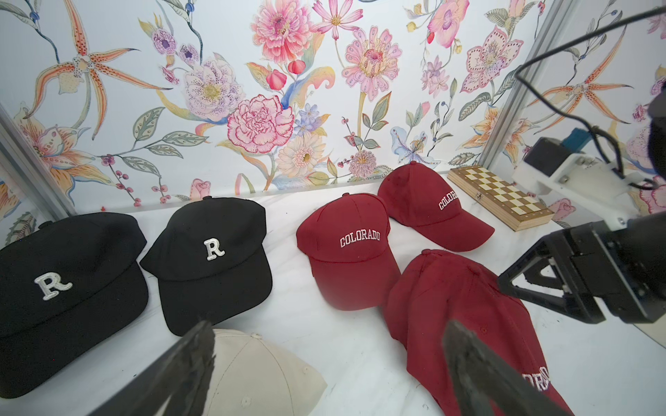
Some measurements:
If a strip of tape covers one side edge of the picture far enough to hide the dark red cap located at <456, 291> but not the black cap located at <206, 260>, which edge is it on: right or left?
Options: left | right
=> right
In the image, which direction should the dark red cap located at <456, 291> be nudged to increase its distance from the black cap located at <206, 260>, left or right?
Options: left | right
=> right
